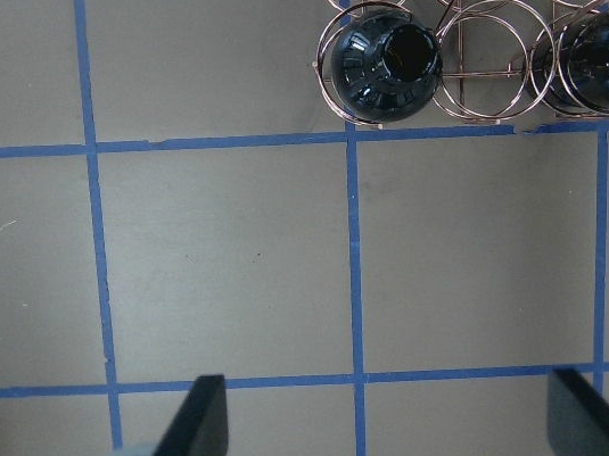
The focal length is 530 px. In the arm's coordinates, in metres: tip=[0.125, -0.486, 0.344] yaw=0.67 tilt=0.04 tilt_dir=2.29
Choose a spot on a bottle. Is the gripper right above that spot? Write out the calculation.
Bottle: pixel (385, 56)
Where the gripper would land: (358, 230)
Gap right in the image ≈ 0.008 m
Gap up in the image ≈ 0.115 m
Image right, in the arm's axes = (cos(yaw), sin(yaw)) = (cos(0.67), sin(0.67)) = (0.784, 0.621)
Image up, in the arm's axes = (-sin(yaw), cos(yaw)) = (-0.621, 0.784)
Move = gap right × image right + gap up × image up = 0.008 × (0.784, 0.621) + 0.115 × (-0.621, 0.784) = (-0.065, 0.095) m
New position = tip + move = (0.125, -0.486) + (-0.065, 0.095) = (0.060, -0.391) m
Distance to move = √((-0.065)² + 0.095²) = 0.115 m
Lined up (within 0.02 m)? 0.115 ≥ 0.02, so no
